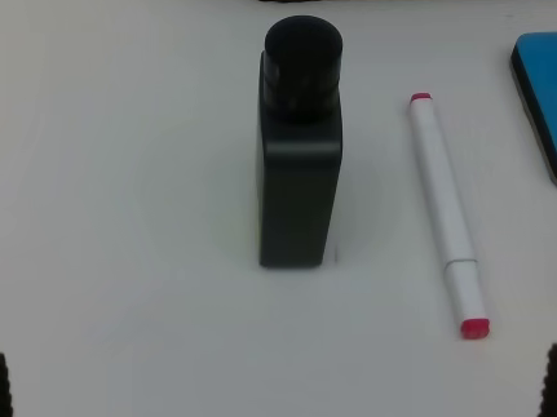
camera range to the spot at column 217, row 327:
395mm
measured depth of the spot at column 434, row 76:
498mm
deeper object, the spot at column 358, row 106 vs the dark green pump bottle at pixel column 299, row 178:
the spot at column 358, row 106
farther object (the spot at column 478, row 67 | the spot at column 23, row 204):
the spot at column 478, row 67
lens-to-spot at column 318, row 270 distance:
416mm
